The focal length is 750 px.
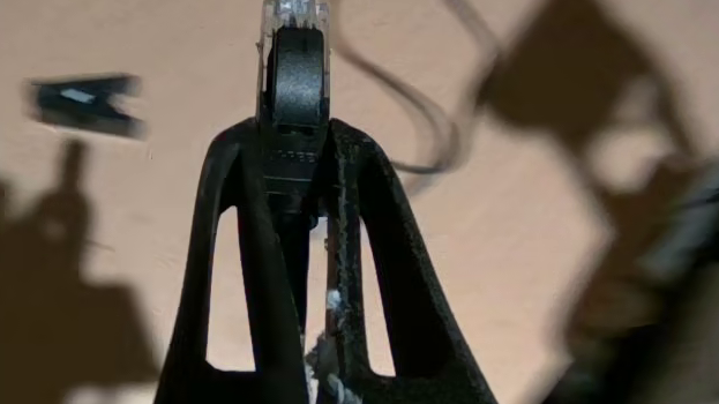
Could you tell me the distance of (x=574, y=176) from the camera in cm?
49.9

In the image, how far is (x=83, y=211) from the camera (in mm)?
402

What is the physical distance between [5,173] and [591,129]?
36.5 centimetres

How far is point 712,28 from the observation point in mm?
576

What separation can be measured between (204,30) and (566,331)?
0.28 meters

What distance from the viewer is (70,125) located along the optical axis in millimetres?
414

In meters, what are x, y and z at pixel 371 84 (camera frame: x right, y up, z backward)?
(0.006, 0.074, -0.482)

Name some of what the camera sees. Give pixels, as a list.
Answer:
- ethernet cable [293,54]

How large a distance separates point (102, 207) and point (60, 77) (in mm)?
85

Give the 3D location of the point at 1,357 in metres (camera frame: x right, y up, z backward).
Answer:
(-0.184, -0.081, -0.366)

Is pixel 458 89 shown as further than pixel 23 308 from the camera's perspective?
Yes

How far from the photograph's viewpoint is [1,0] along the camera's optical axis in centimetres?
42.6

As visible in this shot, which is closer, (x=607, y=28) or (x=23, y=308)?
(x=23, y=308)

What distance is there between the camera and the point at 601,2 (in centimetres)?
55.6

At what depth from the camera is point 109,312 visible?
390mm

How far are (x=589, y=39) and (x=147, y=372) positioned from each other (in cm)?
36.6

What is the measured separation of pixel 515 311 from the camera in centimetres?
45.8
